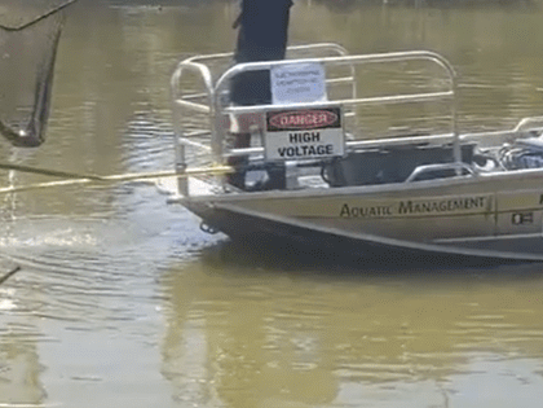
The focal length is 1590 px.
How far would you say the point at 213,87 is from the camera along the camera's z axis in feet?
32.2

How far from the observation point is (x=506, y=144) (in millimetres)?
11440

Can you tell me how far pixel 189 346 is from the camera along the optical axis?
28.0 ft

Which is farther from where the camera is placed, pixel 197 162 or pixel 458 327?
pixel 197 162

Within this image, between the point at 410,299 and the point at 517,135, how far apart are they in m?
2.39

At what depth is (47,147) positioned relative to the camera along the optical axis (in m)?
15.0

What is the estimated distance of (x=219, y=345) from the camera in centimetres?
860

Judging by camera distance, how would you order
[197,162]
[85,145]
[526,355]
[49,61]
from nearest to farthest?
[49,61]
[526,355]
[197,162]
[85,145]

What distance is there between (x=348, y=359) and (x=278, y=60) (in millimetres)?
2676

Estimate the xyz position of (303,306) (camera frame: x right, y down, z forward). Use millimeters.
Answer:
(184, 597, 9374)

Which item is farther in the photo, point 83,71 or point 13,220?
point 83,71

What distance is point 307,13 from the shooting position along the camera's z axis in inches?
1531

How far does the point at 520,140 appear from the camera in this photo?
1133 cm

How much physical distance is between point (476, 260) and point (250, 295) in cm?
168

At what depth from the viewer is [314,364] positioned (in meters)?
8.30

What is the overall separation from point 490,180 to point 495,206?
24 centimetres

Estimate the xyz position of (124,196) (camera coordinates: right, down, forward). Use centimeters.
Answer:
(-117, -6, 1263)

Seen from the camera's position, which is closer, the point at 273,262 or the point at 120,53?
the point at 273,262

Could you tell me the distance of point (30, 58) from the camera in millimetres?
7101

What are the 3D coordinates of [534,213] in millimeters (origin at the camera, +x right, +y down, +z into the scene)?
(1669, 56, 10214)

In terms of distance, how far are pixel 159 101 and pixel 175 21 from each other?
15.9m

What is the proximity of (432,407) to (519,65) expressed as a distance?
18618 mm

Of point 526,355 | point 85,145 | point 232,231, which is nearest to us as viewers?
point 526,355
